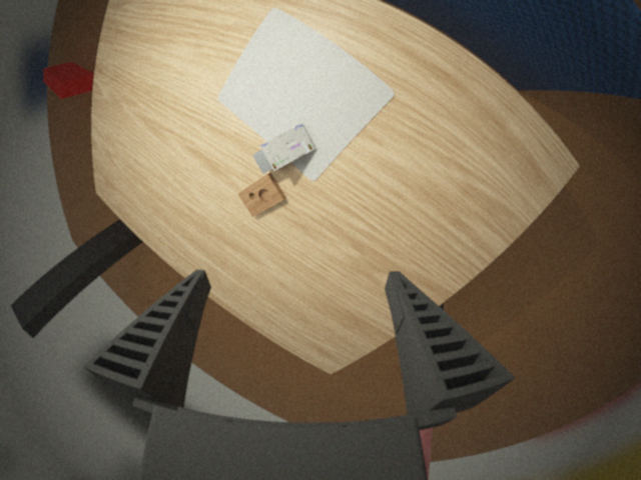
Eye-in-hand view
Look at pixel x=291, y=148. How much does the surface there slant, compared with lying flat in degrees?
34°.
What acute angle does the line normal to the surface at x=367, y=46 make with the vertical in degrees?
0°.
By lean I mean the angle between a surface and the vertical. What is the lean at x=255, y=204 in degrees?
89°.
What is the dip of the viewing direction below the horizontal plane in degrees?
52°.
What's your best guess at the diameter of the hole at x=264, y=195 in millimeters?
31 millimetres.
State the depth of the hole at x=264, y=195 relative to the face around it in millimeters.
11 millimetres.
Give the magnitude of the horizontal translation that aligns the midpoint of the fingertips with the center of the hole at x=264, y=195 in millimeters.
236 millimetres.
